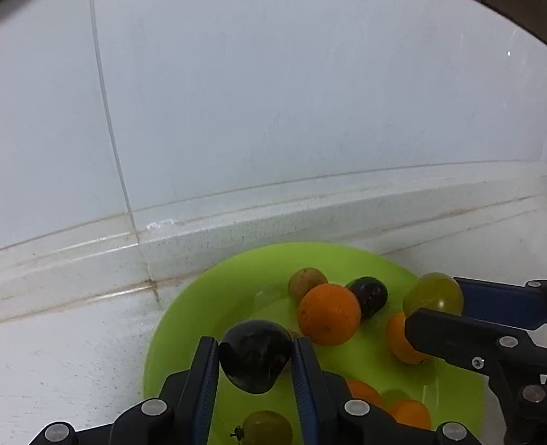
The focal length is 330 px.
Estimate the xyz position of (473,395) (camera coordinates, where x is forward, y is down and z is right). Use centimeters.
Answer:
(15.9, 10.5, 13.1)

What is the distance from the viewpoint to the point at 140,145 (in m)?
0.20

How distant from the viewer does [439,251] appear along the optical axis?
0.30 meters

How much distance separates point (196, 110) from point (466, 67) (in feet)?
0.84

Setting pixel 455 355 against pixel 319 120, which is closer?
pixel 455 355

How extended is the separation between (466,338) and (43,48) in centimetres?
24.6

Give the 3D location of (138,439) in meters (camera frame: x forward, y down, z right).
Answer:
(0.056, 0.047, -0.030)

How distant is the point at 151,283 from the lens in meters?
0.24

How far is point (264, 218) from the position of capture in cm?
25.4

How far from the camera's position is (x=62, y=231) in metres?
0.20

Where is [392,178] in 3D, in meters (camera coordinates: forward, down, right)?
(0.298, -0.044, 0.113)

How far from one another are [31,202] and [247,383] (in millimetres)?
191

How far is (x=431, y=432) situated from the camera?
6.5cm

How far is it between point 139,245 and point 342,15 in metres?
0.22

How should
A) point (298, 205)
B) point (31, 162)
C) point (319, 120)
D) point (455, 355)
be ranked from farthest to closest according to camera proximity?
point (298, 205) > point (319, 120) > point (31, 162) > point (455, 355)

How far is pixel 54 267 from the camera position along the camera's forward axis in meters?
0.20

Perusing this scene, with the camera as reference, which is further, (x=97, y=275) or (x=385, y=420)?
(x=97, y=275)

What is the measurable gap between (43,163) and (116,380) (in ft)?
0.50

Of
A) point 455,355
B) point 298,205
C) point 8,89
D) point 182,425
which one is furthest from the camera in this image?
point 298,205

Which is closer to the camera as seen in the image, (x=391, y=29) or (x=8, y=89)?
(x=8, y=89)

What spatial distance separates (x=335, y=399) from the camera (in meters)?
0.08

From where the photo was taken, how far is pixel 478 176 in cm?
34.3

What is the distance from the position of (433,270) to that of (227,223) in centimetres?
18.9
